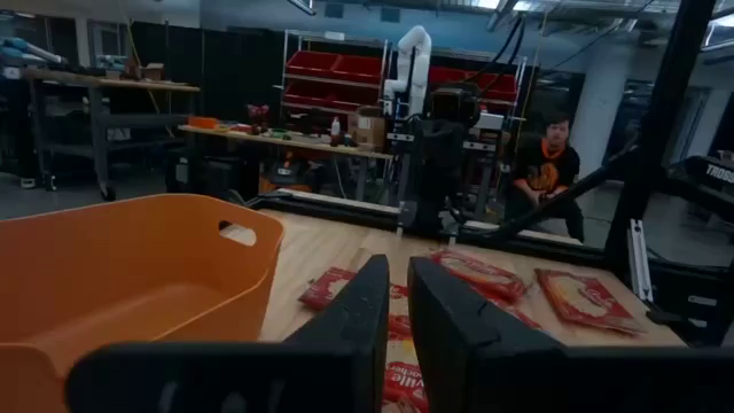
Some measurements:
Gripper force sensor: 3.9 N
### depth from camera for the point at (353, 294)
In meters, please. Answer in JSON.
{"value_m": 0.08}

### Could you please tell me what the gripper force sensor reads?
3.9 N

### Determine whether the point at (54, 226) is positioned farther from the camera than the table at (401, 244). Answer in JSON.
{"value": false}

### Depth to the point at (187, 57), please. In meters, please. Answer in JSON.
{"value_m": 4.07}

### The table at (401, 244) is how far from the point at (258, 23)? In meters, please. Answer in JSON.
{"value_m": 4.29}

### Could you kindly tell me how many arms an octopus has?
An octopus has eight arms.

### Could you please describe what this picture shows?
A robot gripper's dark fingers point over a wooden surface with several red packages and an orange tub, while a person sits in the background of a workshop-like room.

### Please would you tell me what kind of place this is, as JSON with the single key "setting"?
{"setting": "robotics lab or workshop"}

